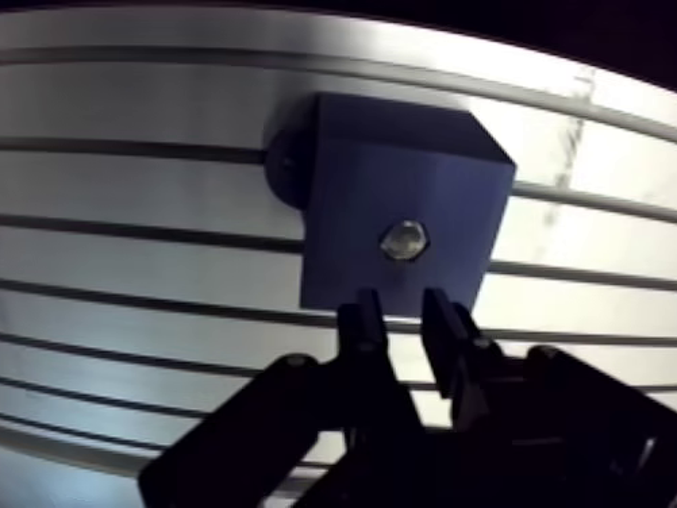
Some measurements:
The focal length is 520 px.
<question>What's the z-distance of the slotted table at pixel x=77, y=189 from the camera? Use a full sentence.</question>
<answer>From where the picture was taken, the slotted table at pixel x=77, y=189 is about 26 cm away.</answer>
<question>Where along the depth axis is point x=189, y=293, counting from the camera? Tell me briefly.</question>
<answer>From the lens, point x=189, y=293 is about 30 cm away.</answer>
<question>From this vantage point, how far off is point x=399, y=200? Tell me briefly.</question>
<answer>The depth at point x=399, y=200 is 19 cm.</answer>
